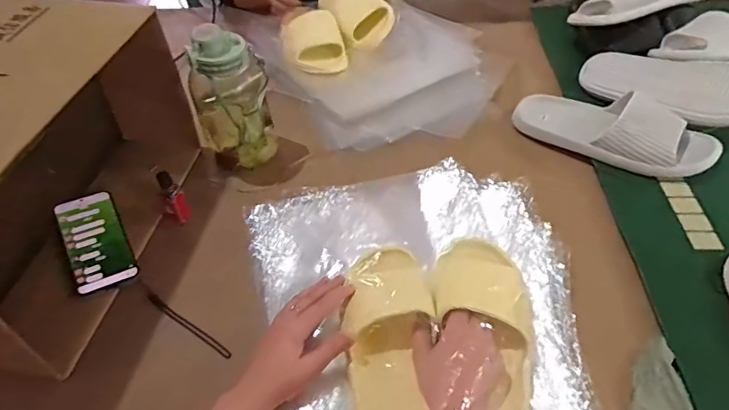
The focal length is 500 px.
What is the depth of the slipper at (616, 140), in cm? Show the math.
Edge pixels: (528, 95), (717, 161)
Physical size across the view: about 30.0 cm
Size in pixels = sqrt((717 - 528)^2 + (161 - 95)^2) = 200 px
Depth = focal length * physical size / size in pixels = 500 * 30.0 / 200 = 75.0 cm
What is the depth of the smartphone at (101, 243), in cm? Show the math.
Edge pixels: (84, 196), (111, 286)
Physical size across the view: about 12.5 cm
Size in pixels = sqrt((111 - 84)^2 + (286 - 196)^2) = 94 px
Depth = focal length * physical size / size in pixels = 500 * 12.5 / 94 = 66.5 cm
